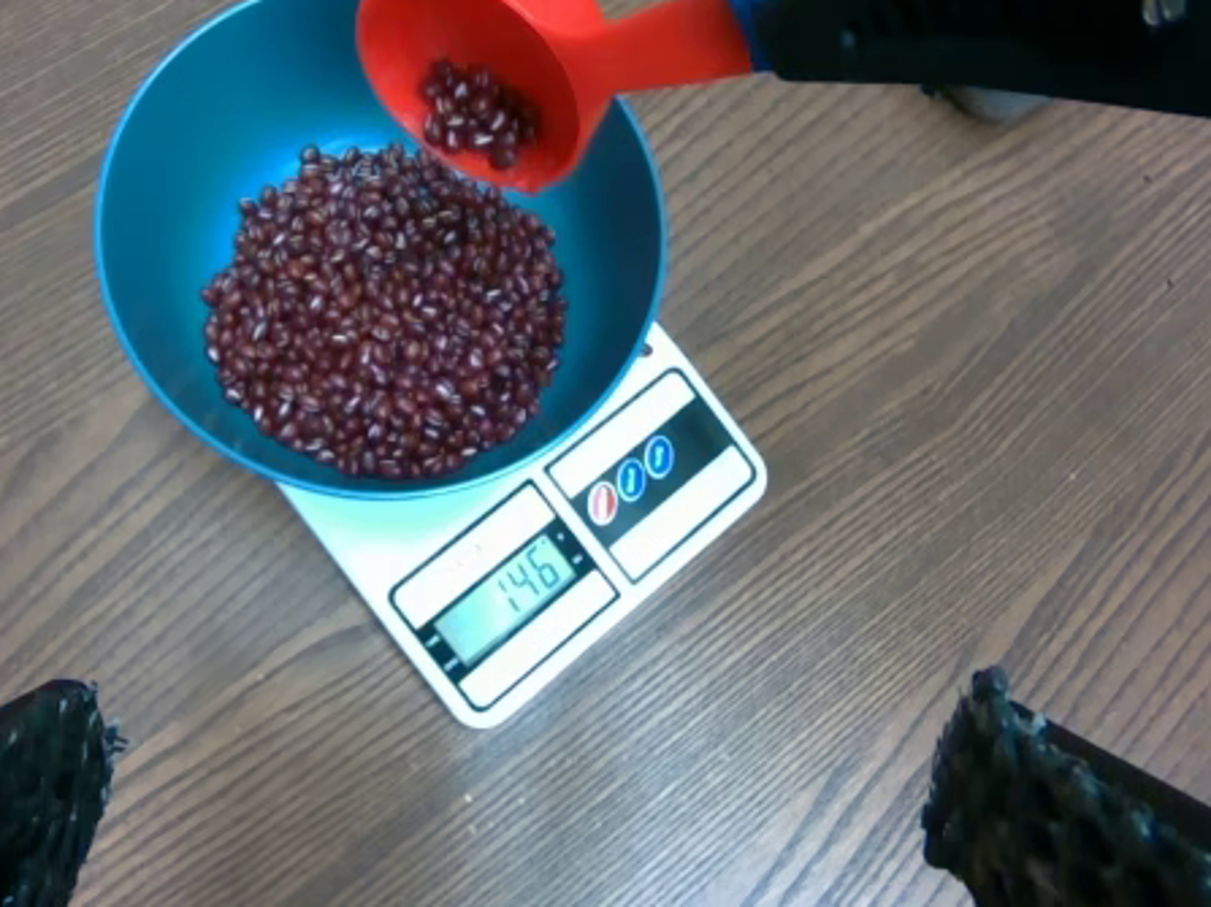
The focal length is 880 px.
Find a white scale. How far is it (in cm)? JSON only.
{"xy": [507, 567], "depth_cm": 32.3}
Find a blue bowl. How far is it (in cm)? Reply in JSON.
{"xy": [258, 93], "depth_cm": 29.5}
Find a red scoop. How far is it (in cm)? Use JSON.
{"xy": [475, 1], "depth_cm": 19.5}
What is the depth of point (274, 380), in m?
0.288
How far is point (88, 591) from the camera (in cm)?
32.1
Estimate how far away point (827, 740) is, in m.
0.340
